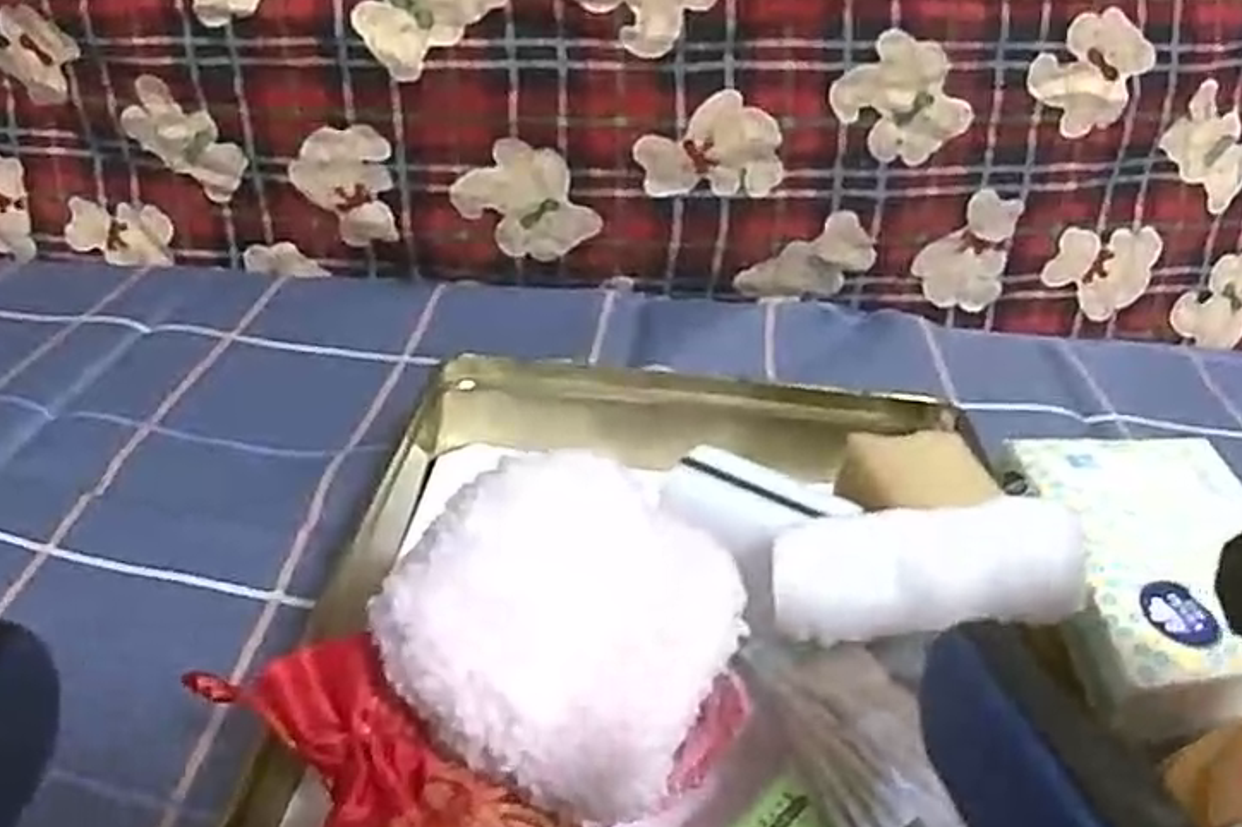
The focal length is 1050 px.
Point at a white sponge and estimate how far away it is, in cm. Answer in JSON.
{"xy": [558, 627], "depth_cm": 19.7}
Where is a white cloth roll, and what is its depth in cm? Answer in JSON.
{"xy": [901, 572], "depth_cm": 23.8}
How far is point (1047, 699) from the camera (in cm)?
8.7
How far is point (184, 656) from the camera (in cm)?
30.8
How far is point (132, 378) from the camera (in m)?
0.472
